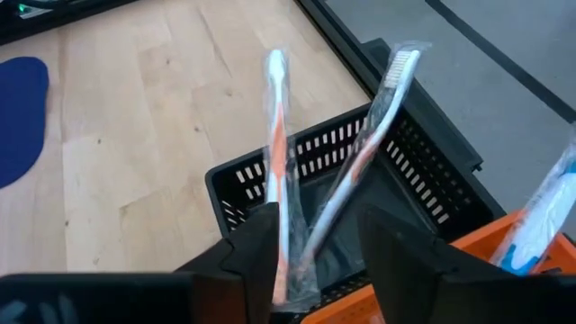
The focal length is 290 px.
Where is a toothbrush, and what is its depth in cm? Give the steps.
Pixel: (276, 194)
Endpoints: (276, 49), (279, 304)
Size in the image = sqrt((279 - 276)^2 + (304 - 49)^2) = 255 px
Real size: about 16.9 cm
Depth = focal length * real size / size in the image = 290 * 16.9 / 255 = 19.2 cm
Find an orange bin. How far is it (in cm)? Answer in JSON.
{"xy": [355, 310], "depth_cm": 15.9}
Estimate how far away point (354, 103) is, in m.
0.29
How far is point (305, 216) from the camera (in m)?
0.23
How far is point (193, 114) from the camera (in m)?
0.30
